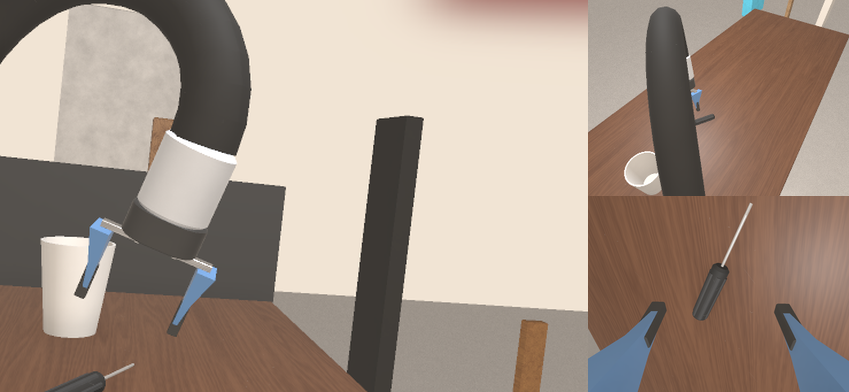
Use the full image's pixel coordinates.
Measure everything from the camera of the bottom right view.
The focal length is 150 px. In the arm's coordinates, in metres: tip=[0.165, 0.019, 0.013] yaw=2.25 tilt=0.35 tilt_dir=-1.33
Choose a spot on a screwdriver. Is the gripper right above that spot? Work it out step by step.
Screwdriver: at (715, 280)
Going straight down, the gripper lands at: (741, 275)
Error right in the image ≈ -0.025 m
Error up in the image ≈ -0.003 m
Image right, in the arm's axes = (cos(yaw), sin(yaw)) = (cos(2.25), sin(2.25)) = (-0.628, 0.778)
Image up, in the arm's axes = (-sin(yaw), cos(yaw)) = (-0.778, -0.628)
Move = error right · image right + error up · image up = -0.025 · (-0.628, 0.778) + (-0.003) · (-0.778, -0.628) = (0.018, -0.018) m
Target = tip + move = (0.165, 0.019) + (0.018, -0.018) = (0.183, 0.001) m
Distance to move = √(0.018² + (-0.018)²) = 0.025 m
Lined up (within 0.02 m)? 0.025 ≥ 0.02, so no
